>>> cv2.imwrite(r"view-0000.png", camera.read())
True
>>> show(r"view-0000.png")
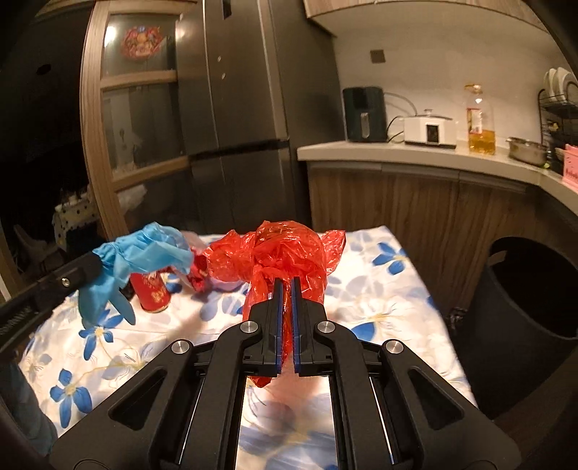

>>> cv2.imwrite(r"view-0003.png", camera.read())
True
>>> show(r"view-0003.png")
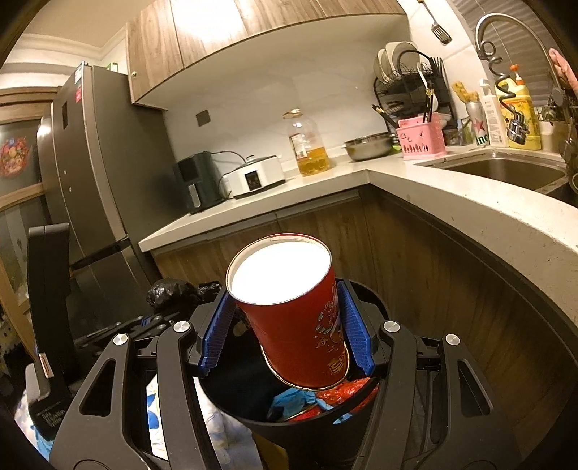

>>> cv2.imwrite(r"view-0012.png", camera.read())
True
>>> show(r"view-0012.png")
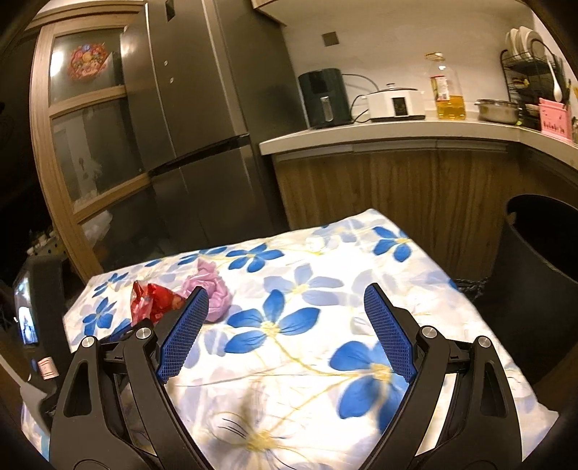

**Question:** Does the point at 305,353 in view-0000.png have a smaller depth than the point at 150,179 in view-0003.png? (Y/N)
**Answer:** Y.

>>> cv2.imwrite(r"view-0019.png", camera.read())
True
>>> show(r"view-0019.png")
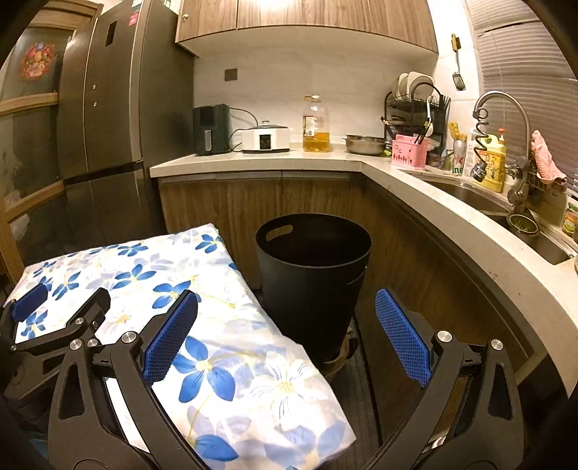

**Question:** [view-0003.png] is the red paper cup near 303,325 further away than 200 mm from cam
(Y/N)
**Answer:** N.

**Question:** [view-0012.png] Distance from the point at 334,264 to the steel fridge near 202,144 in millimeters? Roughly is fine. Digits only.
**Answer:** 711

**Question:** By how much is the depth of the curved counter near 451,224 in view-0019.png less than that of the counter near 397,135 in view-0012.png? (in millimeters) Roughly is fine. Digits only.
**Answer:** 272

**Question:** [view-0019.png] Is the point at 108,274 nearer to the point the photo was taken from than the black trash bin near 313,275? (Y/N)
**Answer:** N.

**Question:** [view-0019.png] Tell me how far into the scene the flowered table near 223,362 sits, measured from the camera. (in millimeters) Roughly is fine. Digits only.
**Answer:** 242

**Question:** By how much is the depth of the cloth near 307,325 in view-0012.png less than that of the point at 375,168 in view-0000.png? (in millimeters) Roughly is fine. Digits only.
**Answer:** 532

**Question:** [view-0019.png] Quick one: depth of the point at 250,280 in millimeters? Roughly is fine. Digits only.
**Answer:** 1161

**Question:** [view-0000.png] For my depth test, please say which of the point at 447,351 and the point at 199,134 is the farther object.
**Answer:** point at 199,134

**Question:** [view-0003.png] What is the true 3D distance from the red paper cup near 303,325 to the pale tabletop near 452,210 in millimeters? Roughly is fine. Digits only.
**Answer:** 256

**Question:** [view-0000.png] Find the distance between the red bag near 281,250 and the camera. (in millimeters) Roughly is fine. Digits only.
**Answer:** 144

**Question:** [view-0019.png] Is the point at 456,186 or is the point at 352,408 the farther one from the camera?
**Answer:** point at 456,186

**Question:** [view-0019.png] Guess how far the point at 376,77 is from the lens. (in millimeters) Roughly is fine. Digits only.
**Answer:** 1141

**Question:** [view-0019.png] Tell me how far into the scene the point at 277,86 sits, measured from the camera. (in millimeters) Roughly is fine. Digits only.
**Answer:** 1214

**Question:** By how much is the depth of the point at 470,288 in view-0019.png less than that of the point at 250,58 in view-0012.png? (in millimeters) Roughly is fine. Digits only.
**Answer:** 444

